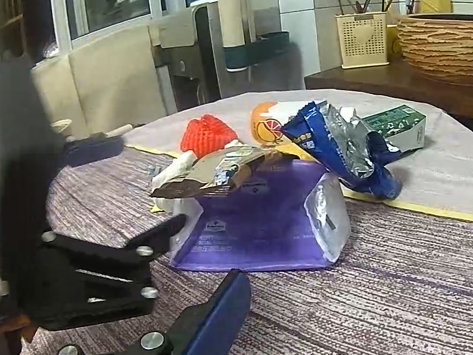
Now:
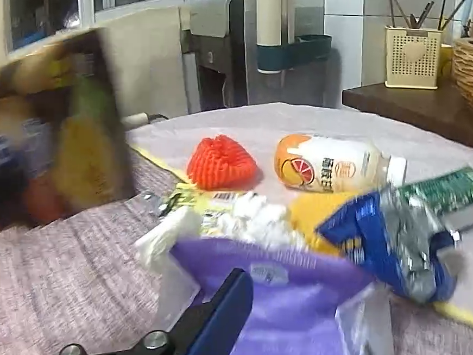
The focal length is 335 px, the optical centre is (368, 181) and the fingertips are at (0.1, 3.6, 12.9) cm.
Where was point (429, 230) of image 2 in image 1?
[365, 132]
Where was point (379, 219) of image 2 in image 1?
[320, 117]
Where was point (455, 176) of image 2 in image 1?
[393, 111]
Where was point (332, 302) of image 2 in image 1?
[302, 199]
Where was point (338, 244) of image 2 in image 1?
[294, 139]
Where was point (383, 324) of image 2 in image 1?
[337, 201]
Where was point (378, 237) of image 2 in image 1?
[322, 131]
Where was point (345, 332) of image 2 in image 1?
[311, 214]
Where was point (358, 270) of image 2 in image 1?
[316, 166]
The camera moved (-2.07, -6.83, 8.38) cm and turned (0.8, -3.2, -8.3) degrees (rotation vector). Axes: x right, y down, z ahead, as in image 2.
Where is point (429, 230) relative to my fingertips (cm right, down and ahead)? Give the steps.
Match in image 1: (365, 132)
Lens distortion: small
Without the rotation = (365, 132) rotated by (-0.8, 3.2, 8.3) degrees = (390, 138)
Parallax in y = 138 − 230 = -92 px
Pixels from centre = 138 − 181 = -43 px
Depth = (focal length × move down − pixels from centre × move ahead) / parallax = (335 × (-6.83) − (-43) × 8.38) / (-92) = (-2288.05 − (-360.34)) / (-92) = -1927.71 / (-92) = 21.0 cm
Right of the camera = (x − centre x) × depth / focal length = (429 − 368) × 21.0 / 335 = 3.8 cm
Down from the camera = (y − centre y) × depth / focal length = (230 − 181) × 21.0 / 335 = 3.1 cm
From the fingertips = (right, down, depth) − fingertips = (3.8, 3.1, 21.0) − (0.1, 3.6, 12.9) = (3.7, -0.5, 8.1) cm
If I closed now, would that point be between the fingertips? no
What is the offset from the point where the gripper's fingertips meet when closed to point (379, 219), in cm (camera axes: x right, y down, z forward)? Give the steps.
Match in image 1: (320, 117)
Lens distortion: small
Without the rotation = (320, 117) rotated by (-0.8, 3.2, 8.3) degrees = (348, 117)
Parallax in y = 117 − 219 = -102 px
Pixels from centre = 117 − 181 = -64 px
Depth = (focal length × move down − pixels from centre × move ahead) / parallax = (335 × (-6.83) − (-64) × 8.38) / (-102) = (-2288.05 − (-536.32)) / (-102) = -1751.73 / (-102) = 17.2 cm
Right of the camera = (x − centre x) × depth / focal length = (379 − 368) × 17.2 / 335 = 0.6 cm
Down from the camera = (y − centre y) × depth / focal length = (219 − 181) × 17.2 / 335 = 2.0 cm
From the fingertips = (right, down, depth) − fingertips = (0.6, 2.0, 17.2) − (0.1, 3.6, 12.9) = (0.5, -1.6, 4.3) cm
If I closed now, would that point be between the fingertips? no
